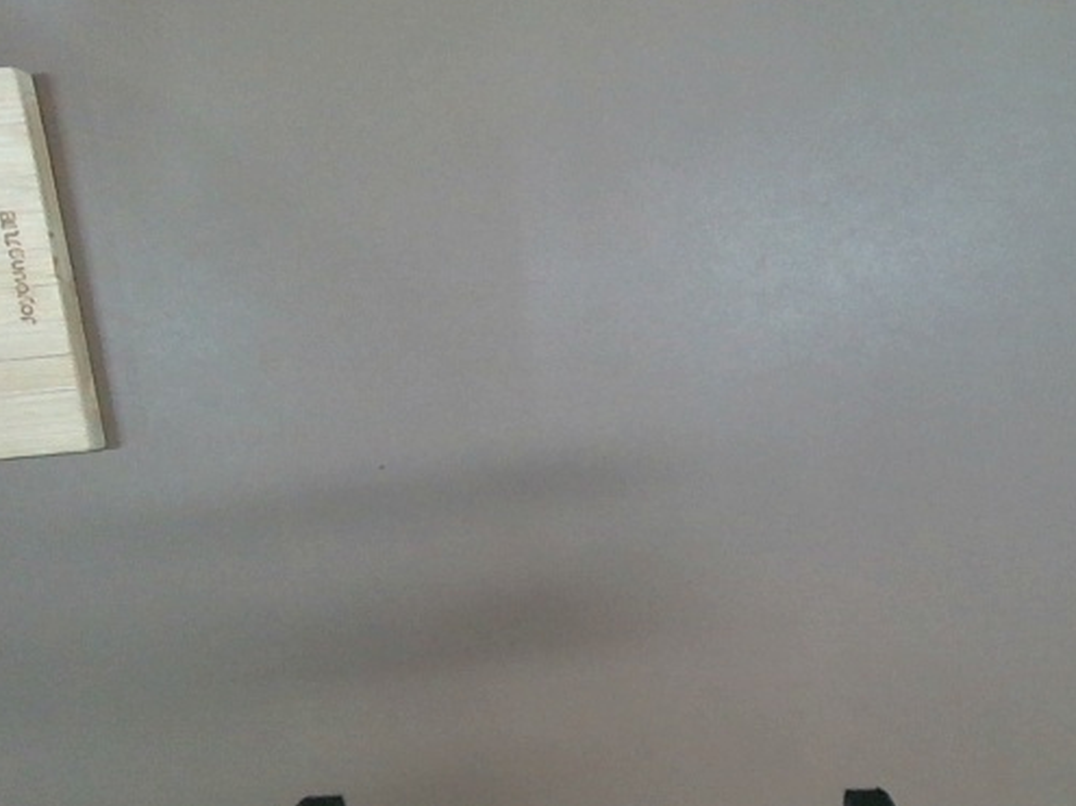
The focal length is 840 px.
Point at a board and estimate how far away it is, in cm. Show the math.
Location: (24, 381)
Edges: (29, 77), (29, 455)
Size in pixels = 455 - 77 = 378 px
Real size ~ 23.5 cm
Distance = focal length * real size / size in pixels = 840 * 23.5 / 378 = 52.2 cm
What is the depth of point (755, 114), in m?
0.522
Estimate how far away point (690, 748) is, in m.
0.600
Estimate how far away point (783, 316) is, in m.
0.544
